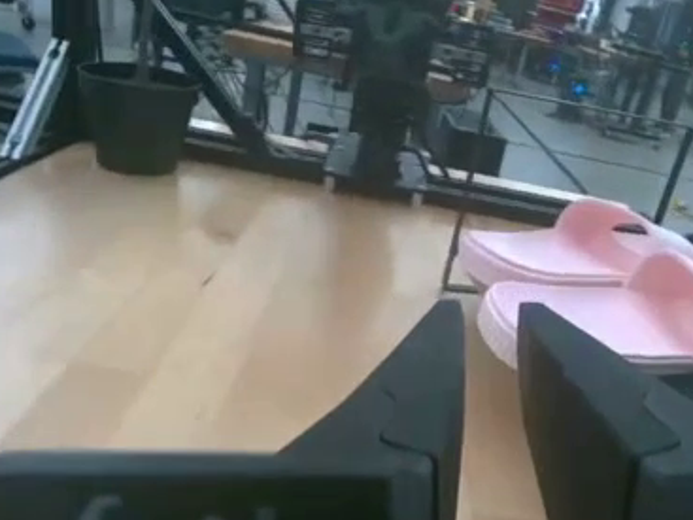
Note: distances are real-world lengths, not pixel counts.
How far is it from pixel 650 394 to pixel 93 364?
0.366m

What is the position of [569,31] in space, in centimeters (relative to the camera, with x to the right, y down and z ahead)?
(154.9, -159.1, 406.9)

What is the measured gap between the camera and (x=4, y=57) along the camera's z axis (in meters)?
2.718

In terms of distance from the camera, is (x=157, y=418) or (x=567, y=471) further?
(x=157, y=418)

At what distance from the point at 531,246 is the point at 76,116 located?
54.5cm

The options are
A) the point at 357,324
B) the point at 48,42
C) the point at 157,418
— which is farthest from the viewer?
the point at 48,42

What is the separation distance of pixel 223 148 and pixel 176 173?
80mm

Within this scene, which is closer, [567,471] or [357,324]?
[567,471]

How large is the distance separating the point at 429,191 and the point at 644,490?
2.302 ft

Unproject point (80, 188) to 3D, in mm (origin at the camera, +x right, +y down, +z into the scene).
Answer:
(-250, -69, 619)

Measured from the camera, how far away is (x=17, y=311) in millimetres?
421

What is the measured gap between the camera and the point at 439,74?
1.941ft

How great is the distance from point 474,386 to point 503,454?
0.213 ft

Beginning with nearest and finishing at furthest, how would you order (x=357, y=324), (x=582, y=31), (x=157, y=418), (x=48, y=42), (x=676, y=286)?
(x=157, y=418), (x=676, y=286), (x=357, y=324), (x=48, y=42), (x=582, y=31)

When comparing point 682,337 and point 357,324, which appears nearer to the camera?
point 682,337

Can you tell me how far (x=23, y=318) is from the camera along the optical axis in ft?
1.364

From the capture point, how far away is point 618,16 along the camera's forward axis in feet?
13.138

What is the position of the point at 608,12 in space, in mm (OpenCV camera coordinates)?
(1815, -1715, 4008)

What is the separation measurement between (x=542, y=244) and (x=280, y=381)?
238 mm

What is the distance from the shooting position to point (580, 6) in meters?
4.015

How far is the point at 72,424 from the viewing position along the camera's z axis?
0.338m

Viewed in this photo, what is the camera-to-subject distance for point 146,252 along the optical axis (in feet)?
1.708

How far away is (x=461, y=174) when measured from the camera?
2.619 ft
